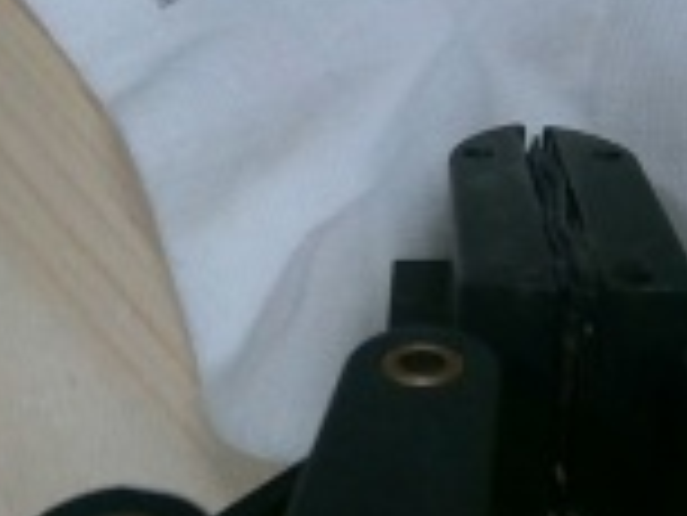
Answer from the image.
**Please determine whether point (x=51, y=190) is closer to the camera than point (x=442, y=253).**
no

**is point (x=559, y=271) nearer to camera compared to point (x=222, y=60)**
yes

**Can you tell how far point (x=599, y=42) is from the camera, in meters?**
0.101 m

**Need depth of point (x=150, y=65) from the camera. In meters, please.**
0.126 m

